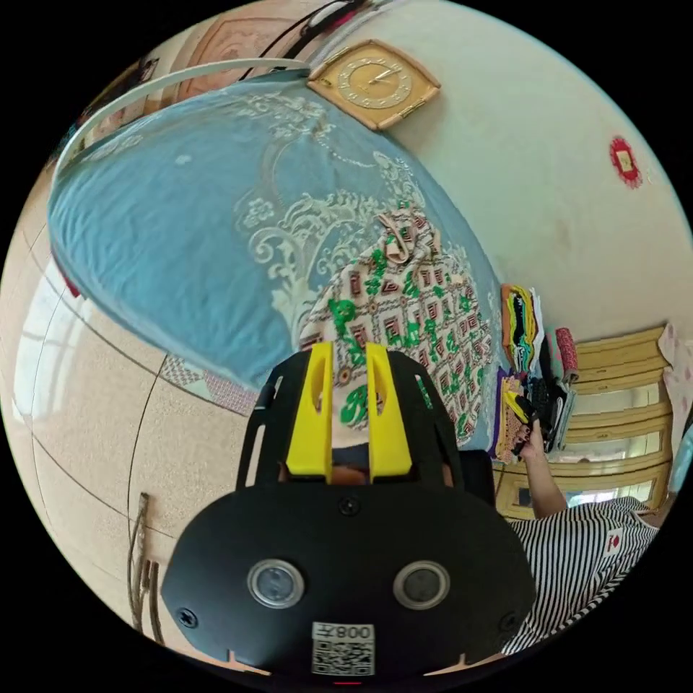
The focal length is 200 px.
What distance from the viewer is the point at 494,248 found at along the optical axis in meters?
0.811

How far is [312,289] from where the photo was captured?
25.9 centimetres

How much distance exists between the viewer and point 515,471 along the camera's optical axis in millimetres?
1138

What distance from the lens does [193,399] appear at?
52.7 cm

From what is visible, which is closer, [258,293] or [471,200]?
[258,293]

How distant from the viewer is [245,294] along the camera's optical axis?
0.677 feet

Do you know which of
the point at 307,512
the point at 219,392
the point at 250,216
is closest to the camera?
the point at 307,512

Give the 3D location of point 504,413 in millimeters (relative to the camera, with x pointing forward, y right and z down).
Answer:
(657, 631, 246)

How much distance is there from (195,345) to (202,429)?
0.526 meters

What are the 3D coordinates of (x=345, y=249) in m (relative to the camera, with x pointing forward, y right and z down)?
(0.302, -0.005, -0.166)

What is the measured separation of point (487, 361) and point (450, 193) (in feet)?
2.396

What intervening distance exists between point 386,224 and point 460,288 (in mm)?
319

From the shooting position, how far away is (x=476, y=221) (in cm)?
72.7

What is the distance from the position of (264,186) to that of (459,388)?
0.566m

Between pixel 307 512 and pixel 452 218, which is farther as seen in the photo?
pixel 452 218

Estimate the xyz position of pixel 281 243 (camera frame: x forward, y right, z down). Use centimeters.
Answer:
(23.7, -8.9, -14.4)

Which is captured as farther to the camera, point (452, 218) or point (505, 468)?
point (505, 468)

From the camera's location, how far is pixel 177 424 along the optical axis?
0.488 meters

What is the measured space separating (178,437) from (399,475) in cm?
74.2

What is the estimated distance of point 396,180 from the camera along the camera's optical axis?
1.448 ft

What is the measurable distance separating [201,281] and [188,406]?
547mm

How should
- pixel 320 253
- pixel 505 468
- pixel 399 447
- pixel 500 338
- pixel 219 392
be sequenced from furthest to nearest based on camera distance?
pixel 505 468 → pixel 500 338 → pixel 219 392 → pixel 320 253 → pixel 399 447

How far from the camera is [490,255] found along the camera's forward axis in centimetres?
85.9
